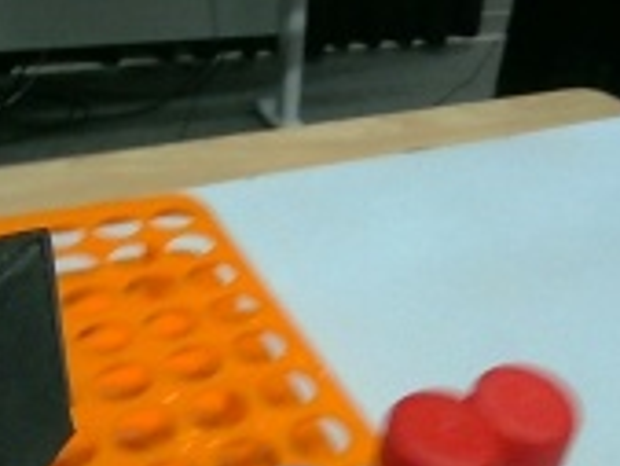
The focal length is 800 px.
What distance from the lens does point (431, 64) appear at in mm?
2555

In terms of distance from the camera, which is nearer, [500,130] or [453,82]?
[500,130]

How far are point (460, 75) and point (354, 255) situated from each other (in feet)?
7.189

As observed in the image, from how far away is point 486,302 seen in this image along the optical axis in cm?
38.4

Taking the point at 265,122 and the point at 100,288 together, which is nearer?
the point at 100,288

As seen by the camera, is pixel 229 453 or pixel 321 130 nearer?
pixel 229 453

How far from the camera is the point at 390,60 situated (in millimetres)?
2542

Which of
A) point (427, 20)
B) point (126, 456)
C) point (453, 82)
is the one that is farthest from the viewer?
point (427, 20)

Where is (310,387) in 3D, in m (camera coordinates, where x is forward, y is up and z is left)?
(0.261, -0.050, -0.001)

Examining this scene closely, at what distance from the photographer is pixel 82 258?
1.046ft

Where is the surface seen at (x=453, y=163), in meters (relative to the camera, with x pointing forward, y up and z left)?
(0.515, 0.046, -0.094)

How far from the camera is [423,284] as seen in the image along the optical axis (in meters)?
0.394

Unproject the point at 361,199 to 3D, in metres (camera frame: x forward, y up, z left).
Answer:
(0.463, 0.019, -0.031)

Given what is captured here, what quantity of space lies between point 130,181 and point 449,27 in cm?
232.7

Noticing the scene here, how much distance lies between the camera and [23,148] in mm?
1826

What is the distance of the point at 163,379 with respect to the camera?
9.97 inches

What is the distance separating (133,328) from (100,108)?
6.085ft

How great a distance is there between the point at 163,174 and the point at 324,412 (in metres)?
0.295

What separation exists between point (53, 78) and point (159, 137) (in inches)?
17.91

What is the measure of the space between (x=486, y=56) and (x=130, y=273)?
8.288 ft

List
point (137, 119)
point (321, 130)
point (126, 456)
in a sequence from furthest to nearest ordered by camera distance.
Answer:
point (137, 119) → point (321, 130) → point (126, 456)

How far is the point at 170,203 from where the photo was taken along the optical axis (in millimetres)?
346

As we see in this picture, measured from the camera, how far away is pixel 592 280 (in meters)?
0.408
